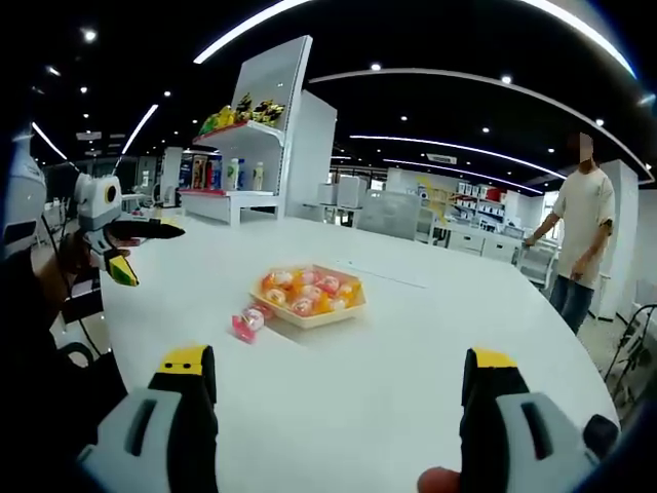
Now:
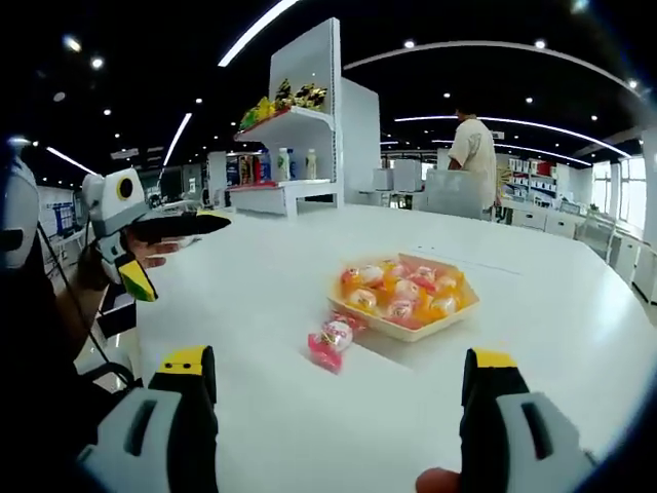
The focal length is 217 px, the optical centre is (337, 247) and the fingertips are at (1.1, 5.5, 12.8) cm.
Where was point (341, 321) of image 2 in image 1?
[256, 309]
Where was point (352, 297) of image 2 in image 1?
[268, 294]
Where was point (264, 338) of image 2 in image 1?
[201, 319]
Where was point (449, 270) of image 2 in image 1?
[350, 280]
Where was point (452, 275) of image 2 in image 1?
[350, 284]
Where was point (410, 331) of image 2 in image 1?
[300, 318]
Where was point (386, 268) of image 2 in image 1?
[296, 275]
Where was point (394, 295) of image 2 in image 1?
[300, 295]
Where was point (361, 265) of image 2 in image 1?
[278, 271]
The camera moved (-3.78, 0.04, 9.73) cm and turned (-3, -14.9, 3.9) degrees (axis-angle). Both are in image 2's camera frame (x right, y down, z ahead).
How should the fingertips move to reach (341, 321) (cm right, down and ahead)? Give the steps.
Match in image 1: (256, 309)
Lens distortion: too large to triangulate
Estimated depth: about 23.2 cm
Right of the camera: about 0.4 cm
Down from the camera: about 8.1 cm
Offset = (right, down, depth) - fingertips = (0.4, 8.1, 23.2) - (1.1, 5.5, 12.8) = (-0.7, 2.6, 10.4) cm
Would the fingertips close on that exact spot? no
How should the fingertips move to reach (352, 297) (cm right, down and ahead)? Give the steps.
Match in image 1: (268, 294)
Lens distortion: too large to triangulate
Estimated depth: about 26.9 cm
Right of the camera = (x - centre x) * depth / focal length = (352 - 337) * 26.9 / 217 = 1.9 cm
Down from the camera = (y - centre y) * depth / focal length = (297 - 247) * 26.9 / 217 = 6.2 cm
Offset = (right, down, depth) - fingertips = (1.9, 6.2, 26.9) - (1.1, 5.5, 12.8) = (0.8, 0.7, 14.1) cm
Would the fingertips close on that exact spot? no
